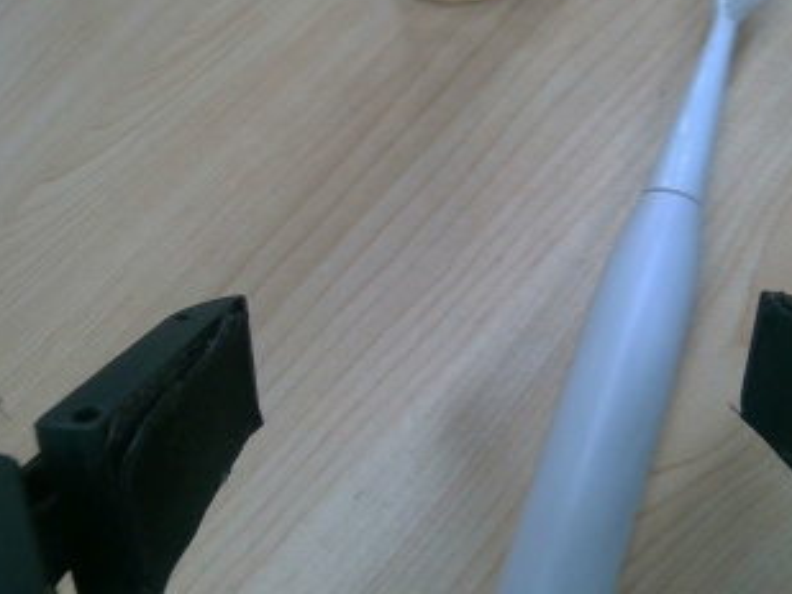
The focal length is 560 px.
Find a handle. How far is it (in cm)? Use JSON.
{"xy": [616, 403], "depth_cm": 12.8}
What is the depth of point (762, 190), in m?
0.152
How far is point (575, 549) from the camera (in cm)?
12.4
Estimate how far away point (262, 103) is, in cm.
20.7
